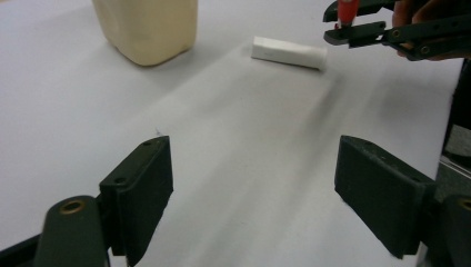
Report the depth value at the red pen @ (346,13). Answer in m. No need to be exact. Roughly 0.18 m.
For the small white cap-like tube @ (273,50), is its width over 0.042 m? No.
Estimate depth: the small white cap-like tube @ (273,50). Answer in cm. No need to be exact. Roughly 29 cm.
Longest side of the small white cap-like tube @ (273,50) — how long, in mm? Roughly 89 mm.
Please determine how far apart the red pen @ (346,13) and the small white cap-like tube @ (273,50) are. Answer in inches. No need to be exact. Roughly 5 in.
